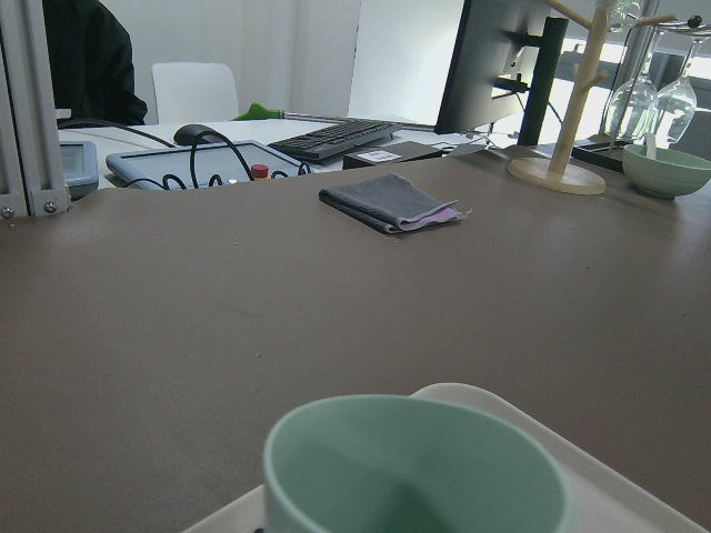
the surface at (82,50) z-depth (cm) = 123
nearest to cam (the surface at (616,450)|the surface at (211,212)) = surface at (616,450)
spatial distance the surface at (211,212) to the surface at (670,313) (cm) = 43
